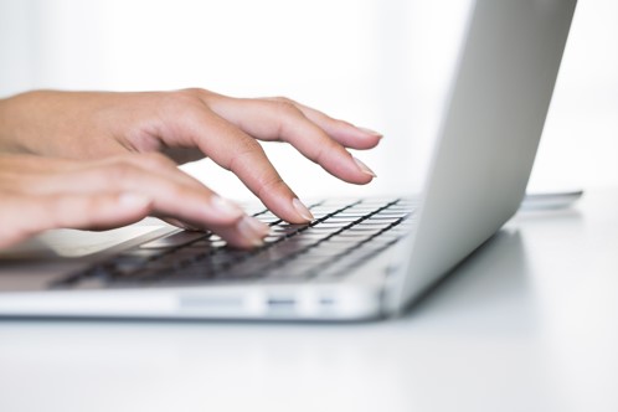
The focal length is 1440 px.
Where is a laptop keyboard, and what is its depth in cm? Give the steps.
Position in the image: (264, 263)
Endpoints: (51, 286), (411, 221)
Size in pixels = sqrt((411 - 51)**2 + (286 - 221)**2) = 366 px
Real size ~ 17.0 cm
Depth = focal length * real size / size in pixels = 1440 * 17.0 / 366 = 66.9 cm
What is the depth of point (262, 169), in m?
0.843
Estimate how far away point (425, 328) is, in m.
0.576
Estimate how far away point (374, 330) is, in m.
0.576
